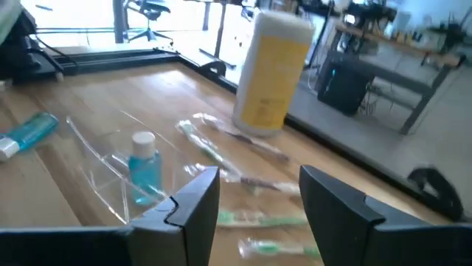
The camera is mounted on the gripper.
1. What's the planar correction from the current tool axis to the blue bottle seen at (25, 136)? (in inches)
12.1 in to the left / 2.5 in down
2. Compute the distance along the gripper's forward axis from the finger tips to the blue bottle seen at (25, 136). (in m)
0.206 m
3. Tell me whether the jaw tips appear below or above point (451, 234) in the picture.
above
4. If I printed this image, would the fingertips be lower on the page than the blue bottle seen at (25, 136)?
yes
